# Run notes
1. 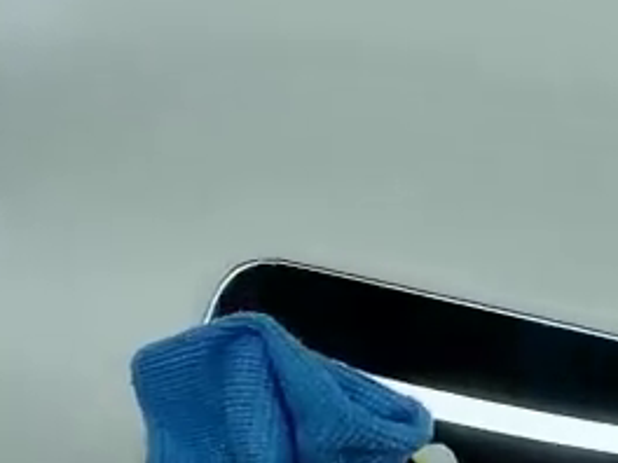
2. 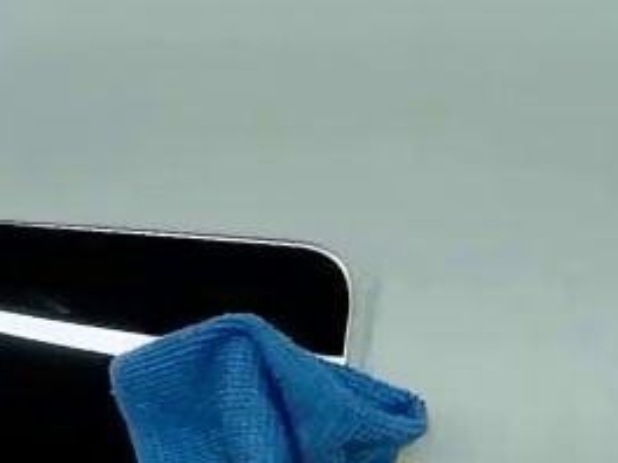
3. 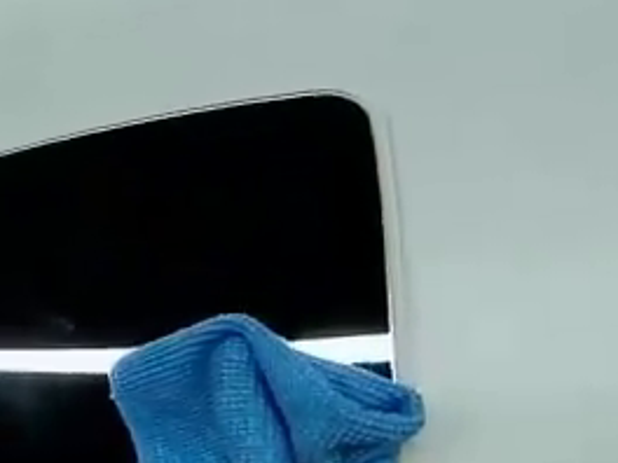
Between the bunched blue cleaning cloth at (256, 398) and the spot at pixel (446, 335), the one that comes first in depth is the bunched blue cleaning cloth at (256, 398).
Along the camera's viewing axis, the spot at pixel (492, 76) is 17.5 centimetres out.
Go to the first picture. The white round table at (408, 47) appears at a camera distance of 19.9 centimetres.
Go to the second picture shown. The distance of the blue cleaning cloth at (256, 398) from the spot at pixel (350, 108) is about 11.7 centimetres.
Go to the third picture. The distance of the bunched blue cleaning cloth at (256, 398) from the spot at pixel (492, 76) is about 14.6 centimetres.
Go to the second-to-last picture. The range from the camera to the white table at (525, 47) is 19.0 centimetres.
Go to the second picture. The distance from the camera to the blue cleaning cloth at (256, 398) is 10.6 centimetres.
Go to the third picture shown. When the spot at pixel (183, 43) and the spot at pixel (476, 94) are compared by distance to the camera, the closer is the spot at pixel (476, 94).
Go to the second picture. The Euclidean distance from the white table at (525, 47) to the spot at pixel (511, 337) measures 12.6 centimetres.
